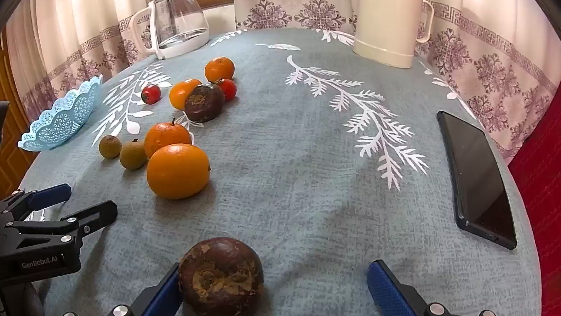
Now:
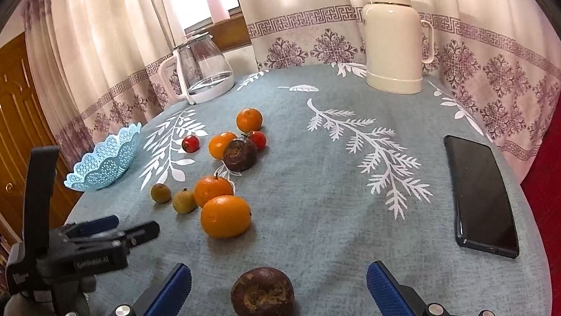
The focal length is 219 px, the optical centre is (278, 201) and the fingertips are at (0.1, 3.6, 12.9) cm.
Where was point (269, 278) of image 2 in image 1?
[231, 255]
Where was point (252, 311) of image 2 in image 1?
[202, 299]
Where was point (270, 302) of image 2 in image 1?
[229, 290]
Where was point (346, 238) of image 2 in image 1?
[332, 206]
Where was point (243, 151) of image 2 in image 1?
[208, 98]
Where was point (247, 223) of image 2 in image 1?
[204, 180]
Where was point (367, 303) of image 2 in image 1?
[359, 292]
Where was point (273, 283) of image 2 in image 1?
[235, 262]
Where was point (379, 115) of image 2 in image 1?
[367, 80]
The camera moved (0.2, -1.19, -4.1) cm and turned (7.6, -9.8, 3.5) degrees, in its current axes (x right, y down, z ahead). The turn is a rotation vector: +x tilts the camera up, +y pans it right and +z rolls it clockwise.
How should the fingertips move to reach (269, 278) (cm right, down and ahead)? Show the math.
Same point in image 1: (231, 255)
Lens distortion: small
Without the rotation = (231, 255) rotated by (-7.6, 9.8, -3.5) degrees = (272, 287)
Shift in y = 287 - 278 = 9 px, too small to triangulate
Depth by eye ≈ 12.9 cm
Right of the camera ≈ -0.5 cm
Down from the camera ≈ 4.8 cm
Offset = (right, down, depth) - fingertips = (-0.5, 4.8, 12.9) - (0.1, 3.6, 12.9) = (-0.6, 1.2, 0.0) cm
Between the fingers? maybe
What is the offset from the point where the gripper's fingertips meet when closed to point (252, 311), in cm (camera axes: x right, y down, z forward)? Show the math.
Same point in image 1: (202, 299)
Lens distortion: large, but it has little effect on this depth
Without the rotation = (202, 299) rotated by (-7.6, 9.8, -3.5) degrees = (245, 335)
Shift in y = 335 - 311 = 24 px
Pixels from centre = 335 - 201 = 134 px
Depth = (focal length × move down - pixels from centre × move ahead) / shift = (219 × (-1.19) - 134 × (-4.1)) / 24 = (-260.61 - (-549.4)) / 24 = 288.79 / 24 = 12.0 cm
Right of the camera ≈ -1.6 cm
Down from the camera ≈ 6.7 cm
Offset = (right, down, depth) - fingertips = (-1.6, 6.7, 12.0) - (0.1, 3.6, 12.9) = (-1.7, 3.1, -0.9) cm
Between the fingers? no
